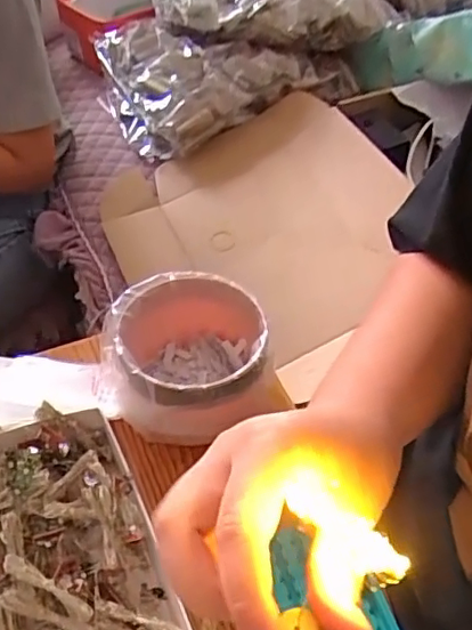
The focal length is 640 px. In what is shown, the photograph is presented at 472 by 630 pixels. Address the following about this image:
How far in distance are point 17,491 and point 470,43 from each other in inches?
30.36

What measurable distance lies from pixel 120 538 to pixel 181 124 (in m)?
0.608

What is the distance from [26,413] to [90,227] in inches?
15.38

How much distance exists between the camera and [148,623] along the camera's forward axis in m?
0.396

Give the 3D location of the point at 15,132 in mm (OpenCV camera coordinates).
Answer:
(-289, -237, 841)

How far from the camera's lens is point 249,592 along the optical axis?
20.7 centimetres

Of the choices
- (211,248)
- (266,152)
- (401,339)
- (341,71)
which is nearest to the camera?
(401,339)

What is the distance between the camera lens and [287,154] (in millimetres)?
864

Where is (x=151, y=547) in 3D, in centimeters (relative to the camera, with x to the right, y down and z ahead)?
(-6.0, 16.4, 44.2)

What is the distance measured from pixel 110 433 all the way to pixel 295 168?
0.479 meters

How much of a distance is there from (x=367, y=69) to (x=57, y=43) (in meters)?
0.656

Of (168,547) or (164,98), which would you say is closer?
(168,547)

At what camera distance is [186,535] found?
0.226 metres

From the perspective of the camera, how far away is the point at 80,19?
3.442 ft

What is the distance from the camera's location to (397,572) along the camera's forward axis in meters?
0.230

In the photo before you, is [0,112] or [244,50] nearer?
[0,112]

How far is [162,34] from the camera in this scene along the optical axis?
98.4cm

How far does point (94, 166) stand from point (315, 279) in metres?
0.417

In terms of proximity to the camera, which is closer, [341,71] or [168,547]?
[168,547]

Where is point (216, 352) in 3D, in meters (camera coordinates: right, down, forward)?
(-0.018, 0.032, 0.550)

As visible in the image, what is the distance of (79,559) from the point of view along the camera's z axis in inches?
16.63

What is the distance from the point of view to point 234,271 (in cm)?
76.8

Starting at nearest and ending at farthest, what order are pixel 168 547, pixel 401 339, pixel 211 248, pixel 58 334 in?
pixel 168 547 → pixel 401 339 → pixel 211 248 → pixel 58 334
